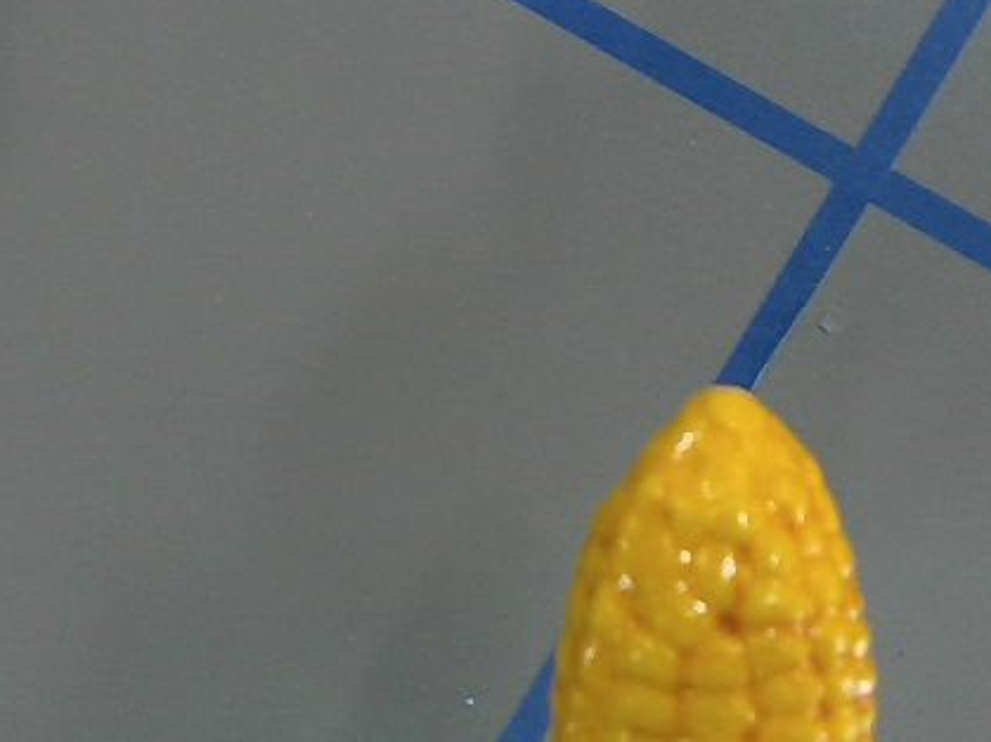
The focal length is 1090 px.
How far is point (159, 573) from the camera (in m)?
0.304
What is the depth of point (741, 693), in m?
0.148
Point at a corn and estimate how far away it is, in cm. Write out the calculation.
Position in the image: (715, 672)
Edges: (566, 621), (864, 621)
Apparent span = 864 - 566 = 298 px
Physical span: about 4.3 cm
Depth = focal length * physical span / apparent span = 1090 * 4.3 / 298 = 15.7 cm
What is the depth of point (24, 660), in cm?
31.0
